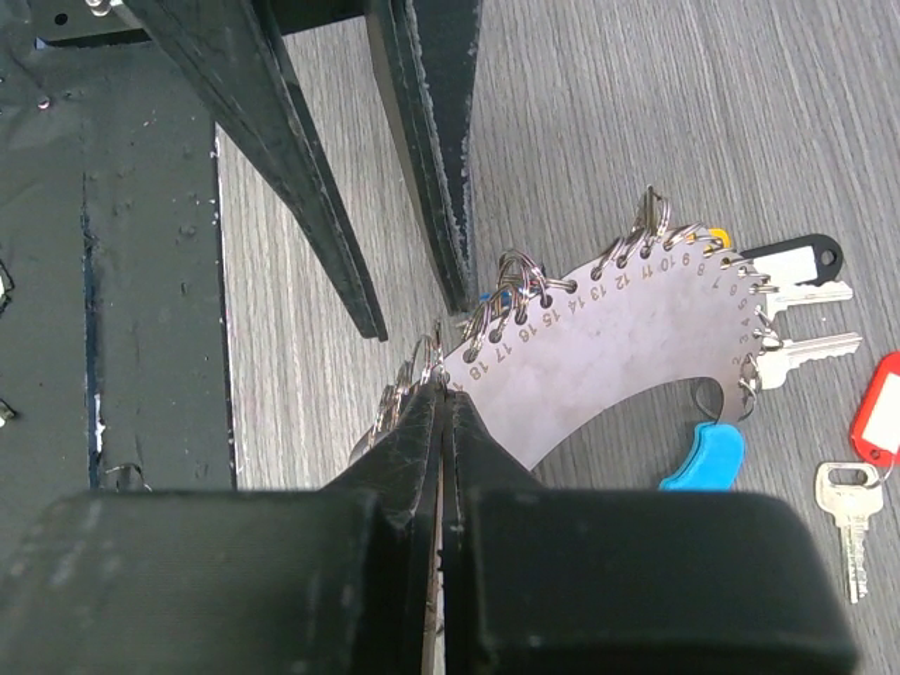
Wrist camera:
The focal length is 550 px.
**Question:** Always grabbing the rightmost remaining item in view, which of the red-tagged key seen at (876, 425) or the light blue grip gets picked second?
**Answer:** the light blue grip

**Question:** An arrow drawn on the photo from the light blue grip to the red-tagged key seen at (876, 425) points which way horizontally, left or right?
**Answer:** right

